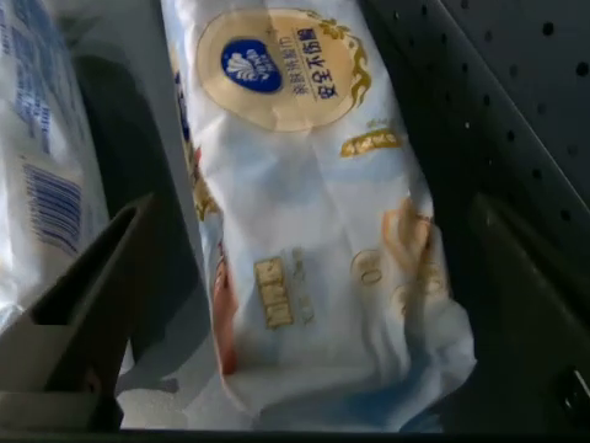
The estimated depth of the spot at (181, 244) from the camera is 22 cm.
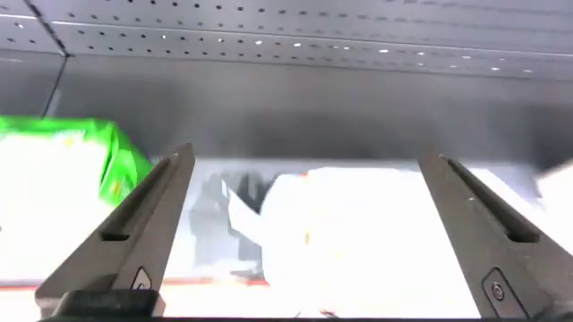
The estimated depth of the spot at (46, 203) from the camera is 22 cm.
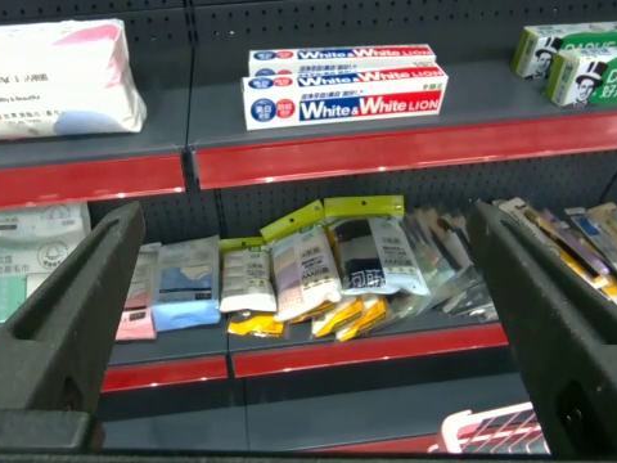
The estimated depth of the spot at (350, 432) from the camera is 102 cm.
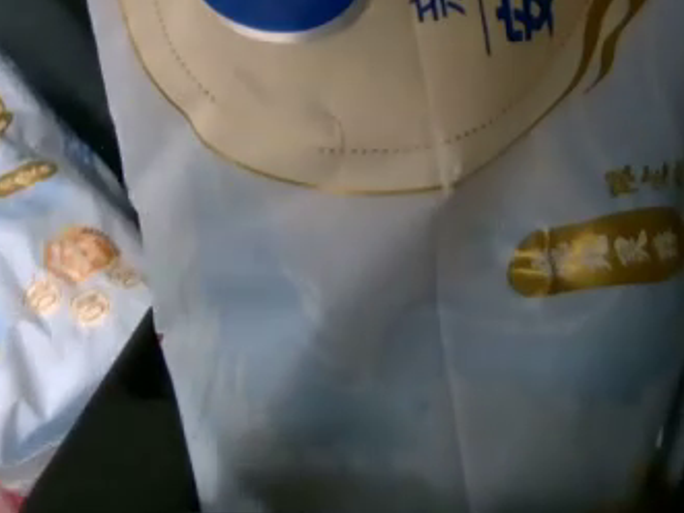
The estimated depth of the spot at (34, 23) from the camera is 41 cm.
